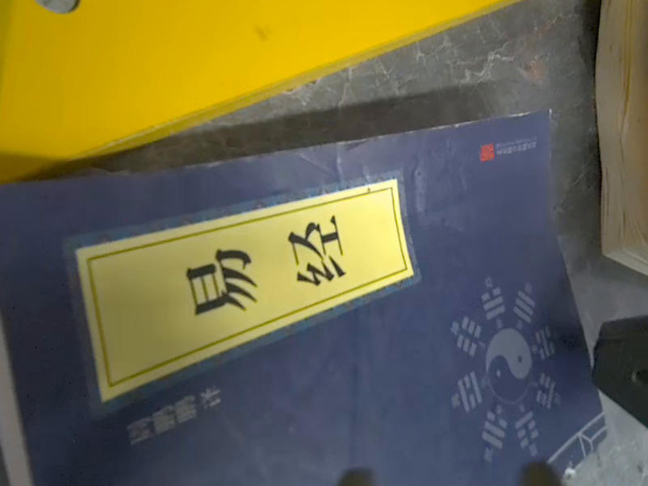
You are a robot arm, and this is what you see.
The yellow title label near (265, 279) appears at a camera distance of 15 cm.
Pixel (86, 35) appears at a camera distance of 14 cm.
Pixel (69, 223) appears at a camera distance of 12 cm.
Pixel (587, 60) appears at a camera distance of 28 cm.
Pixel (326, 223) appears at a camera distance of 16 cm.
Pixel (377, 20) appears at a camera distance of 19 cm.
